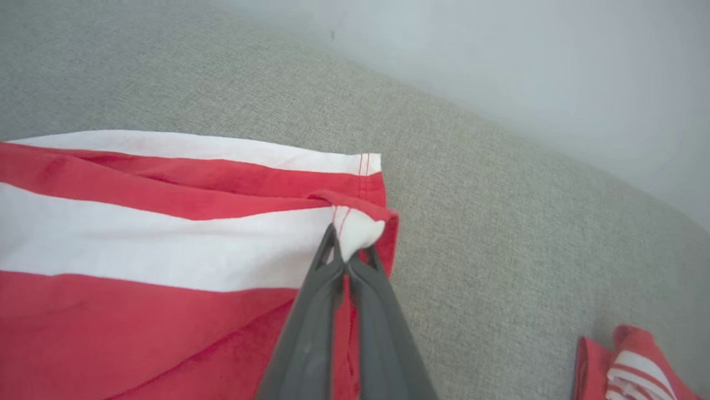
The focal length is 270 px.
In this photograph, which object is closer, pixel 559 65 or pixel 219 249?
pixel 219 249

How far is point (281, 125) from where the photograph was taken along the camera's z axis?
0.209 metres

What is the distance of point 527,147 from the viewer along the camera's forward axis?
0.806ft

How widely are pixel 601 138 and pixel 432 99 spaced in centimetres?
30.7

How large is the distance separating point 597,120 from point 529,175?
0.805ft

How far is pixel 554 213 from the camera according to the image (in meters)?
0.215

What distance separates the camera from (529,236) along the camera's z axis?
0.660ft

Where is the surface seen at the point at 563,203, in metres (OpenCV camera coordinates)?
(0.173, -0.015, 0.222)

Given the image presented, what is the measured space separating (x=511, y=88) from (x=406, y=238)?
0.326 metres

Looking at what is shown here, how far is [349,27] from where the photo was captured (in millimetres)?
389

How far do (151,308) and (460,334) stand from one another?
0.176 metres

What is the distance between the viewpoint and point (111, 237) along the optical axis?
0.154 metres

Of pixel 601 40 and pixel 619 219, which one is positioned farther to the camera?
pixel 601 40

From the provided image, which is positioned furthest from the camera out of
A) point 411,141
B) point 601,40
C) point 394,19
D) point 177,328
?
point 394,19

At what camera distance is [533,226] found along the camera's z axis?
20.6cm

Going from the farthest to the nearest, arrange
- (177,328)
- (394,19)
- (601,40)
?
(394,19) → (601,40) → (177,328)

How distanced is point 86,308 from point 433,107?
0.925ft

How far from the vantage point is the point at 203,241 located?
6.25 inches

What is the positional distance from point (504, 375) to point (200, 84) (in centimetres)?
29.9

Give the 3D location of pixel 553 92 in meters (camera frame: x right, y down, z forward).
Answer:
(0.265, -0.172, 0.354)

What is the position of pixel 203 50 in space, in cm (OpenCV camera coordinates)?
(-13.1, -14.9, 23.3)

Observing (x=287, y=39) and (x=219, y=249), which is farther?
(x=287, y=39)

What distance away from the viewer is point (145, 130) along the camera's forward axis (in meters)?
0.189
